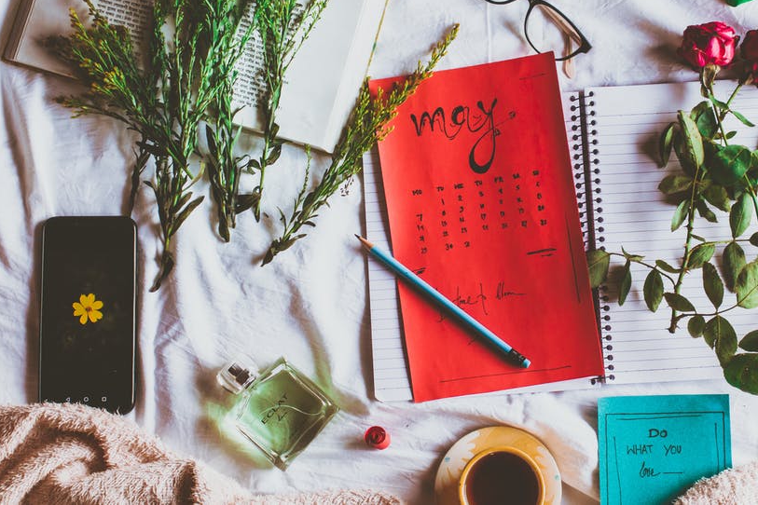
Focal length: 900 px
### Give me the width of the blue pencil near column 442, row 300, please. Use a full sentence.
The width of the blue pencil near column 442, row 300 is 0.8 cm.

### In the real world, how long is the blue pencil near column 442, row 300? Use a full sentence.
In the real world, the longest dimension of the blue pencil near column 442, row 300 is about 15.7 cm.

### the red paper calendar near column 488, row 228 broader than 7 cm
(Y/N)
Y

### Let me know whether the smartphone near column 89, row 313 exceeds 10 cm in width. (Y/N)
N

